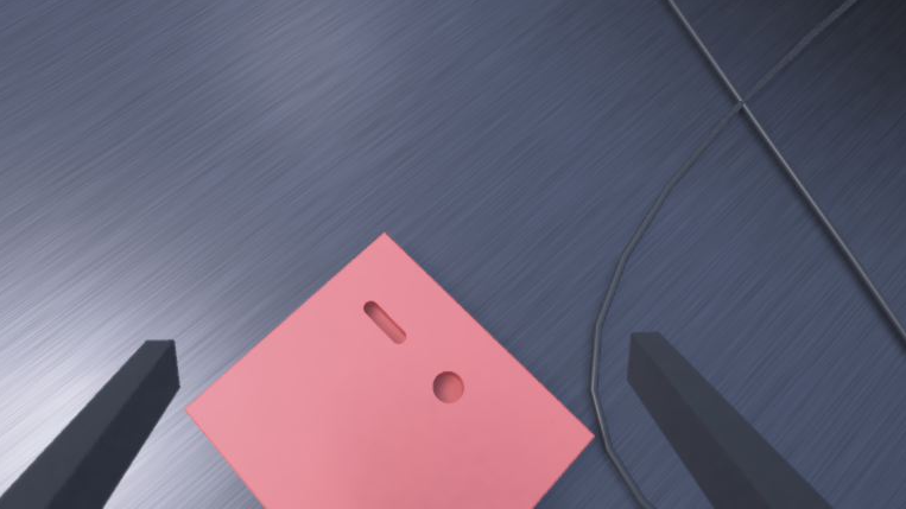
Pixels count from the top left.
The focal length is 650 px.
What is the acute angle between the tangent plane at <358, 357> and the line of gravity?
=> approx. 90 degrees
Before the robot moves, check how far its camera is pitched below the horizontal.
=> approx. 69 degrees
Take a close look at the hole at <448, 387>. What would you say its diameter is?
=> approx. 1 centimeter
